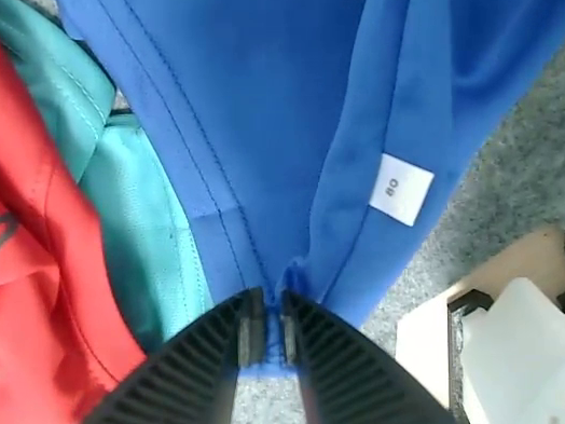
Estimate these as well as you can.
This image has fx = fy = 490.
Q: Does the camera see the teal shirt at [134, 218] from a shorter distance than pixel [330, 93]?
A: no
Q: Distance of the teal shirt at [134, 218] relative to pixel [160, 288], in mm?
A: It comes to 29mm.
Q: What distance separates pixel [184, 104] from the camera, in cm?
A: Roughly 15.8cm.
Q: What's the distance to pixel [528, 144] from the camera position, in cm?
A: The camera is 17.8cm from pixel [528, 144].
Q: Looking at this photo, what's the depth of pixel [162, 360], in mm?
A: About 99mm from the camera.
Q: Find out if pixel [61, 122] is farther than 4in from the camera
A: yes
